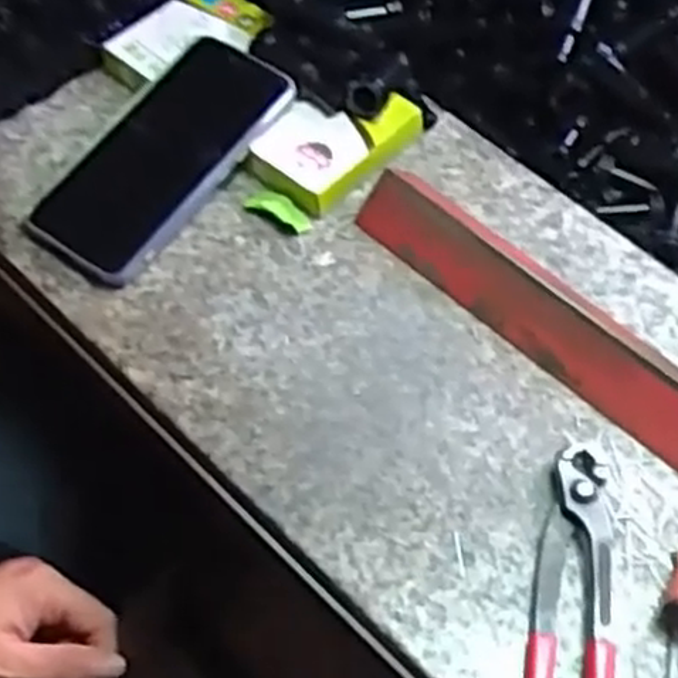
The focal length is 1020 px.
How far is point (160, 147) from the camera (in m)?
0.571
